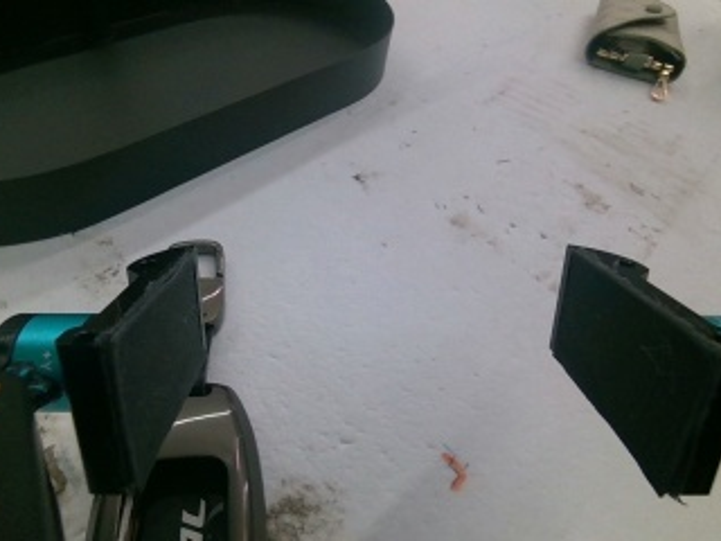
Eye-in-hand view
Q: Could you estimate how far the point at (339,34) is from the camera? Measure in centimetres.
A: 32.9 cm
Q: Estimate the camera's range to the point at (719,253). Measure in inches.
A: 9.4 in
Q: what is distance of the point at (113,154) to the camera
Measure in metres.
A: 0.179 m
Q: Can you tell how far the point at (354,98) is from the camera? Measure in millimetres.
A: 276 mm
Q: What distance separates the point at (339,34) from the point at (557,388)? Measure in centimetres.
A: 26.7 cm
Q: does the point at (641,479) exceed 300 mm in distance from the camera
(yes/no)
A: no
